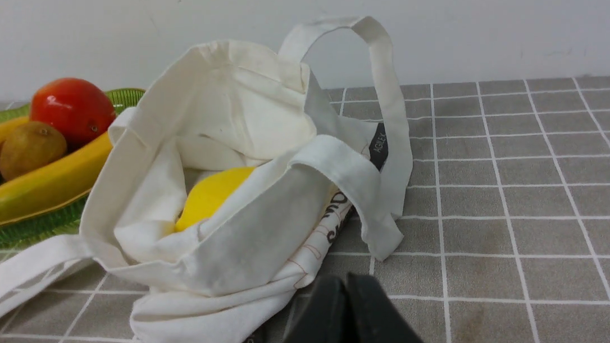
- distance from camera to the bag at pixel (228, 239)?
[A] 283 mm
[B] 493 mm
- [A] 283 mm
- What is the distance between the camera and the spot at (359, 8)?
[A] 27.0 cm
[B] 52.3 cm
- [B] 52.3 cm
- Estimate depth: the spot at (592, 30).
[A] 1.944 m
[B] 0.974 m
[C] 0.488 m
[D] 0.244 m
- [C] 0.488 m
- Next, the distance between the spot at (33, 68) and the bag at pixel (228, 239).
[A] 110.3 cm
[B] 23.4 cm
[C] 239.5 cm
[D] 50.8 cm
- [D] 50.8 cm
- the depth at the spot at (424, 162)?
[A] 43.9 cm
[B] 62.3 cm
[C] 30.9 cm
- [A] 43.9 cm
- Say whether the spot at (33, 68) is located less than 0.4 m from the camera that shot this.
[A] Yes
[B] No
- [B] No
